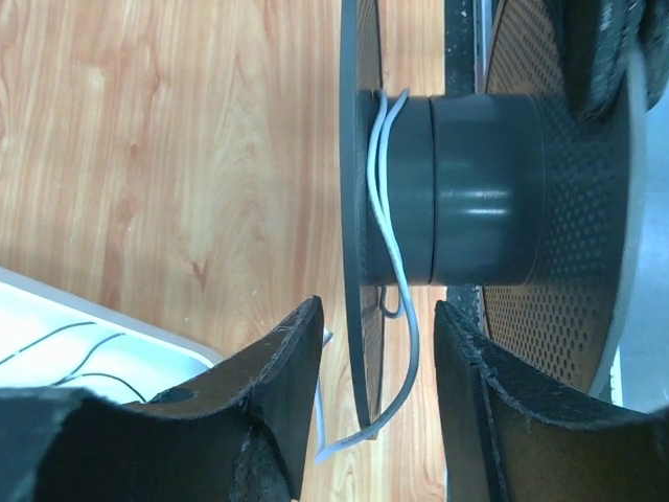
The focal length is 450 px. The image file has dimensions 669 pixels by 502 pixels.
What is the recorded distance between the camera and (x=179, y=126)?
381mm

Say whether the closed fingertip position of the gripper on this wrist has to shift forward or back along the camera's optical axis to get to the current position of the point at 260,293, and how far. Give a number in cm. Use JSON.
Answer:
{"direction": "forward", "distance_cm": 21.8}

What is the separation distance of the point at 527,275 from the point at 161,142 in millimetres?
316

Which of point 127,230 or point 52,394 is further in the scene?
point 127,230

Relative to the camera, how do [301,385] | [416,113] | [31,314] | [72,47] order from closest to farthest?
1. [301,385]
2. [416,113]
3. [31,314]
4. [72,47]

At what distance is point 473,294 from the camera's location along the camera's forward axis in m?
0.39

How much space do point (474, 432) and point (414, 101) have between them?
0.390 feet

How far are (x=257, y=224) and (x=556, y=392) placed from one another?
1.051ft

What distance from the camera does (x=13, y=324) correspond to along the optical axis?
0.34 meters

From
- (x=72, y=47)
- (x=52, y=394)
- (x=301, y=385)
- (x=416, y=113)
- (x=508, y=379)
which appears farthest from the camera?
(x=72, y=47)

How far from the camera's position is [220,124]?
38.5 cm

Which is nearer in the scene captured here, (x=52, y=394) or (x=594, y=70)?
(x=52, y=394)

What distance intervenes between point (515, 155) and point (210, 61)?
32.4 centimetres

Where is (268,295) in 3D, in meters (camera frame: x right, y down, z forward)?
(-0.052, 0.035, 0.368)

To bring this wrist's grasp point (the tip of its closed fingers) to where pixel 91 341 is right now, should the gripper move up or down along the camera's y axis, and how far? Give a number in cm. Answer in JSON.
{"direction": "down", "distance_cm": 4.7}

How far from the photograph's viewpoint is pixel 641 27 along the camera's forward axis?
0.295ft

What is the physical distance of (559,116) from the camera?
12.9cm

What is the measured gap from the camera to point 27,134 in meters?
0.37

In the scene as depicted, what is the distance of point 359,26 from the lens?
11.0 cm

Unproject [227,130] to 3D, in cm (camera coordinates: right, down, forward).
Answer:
(-8.7, -10.0, 38.5)

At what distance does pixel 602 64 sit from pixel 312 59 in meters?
0.34

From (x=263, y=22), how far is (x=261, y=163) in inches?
5.09

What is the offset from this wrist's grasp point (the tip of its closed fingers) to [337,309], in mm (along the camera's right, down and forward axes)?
(-11, 29, 223)

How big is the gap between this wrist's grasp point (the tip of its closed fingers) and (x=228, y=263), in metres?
0.24

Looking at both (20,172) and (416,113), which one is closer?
(416,113)

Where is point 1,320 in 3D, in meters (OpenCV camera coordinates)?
(-0.235, 0.049, 0.343)

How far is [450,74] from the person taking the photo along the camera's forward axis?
1.406ft
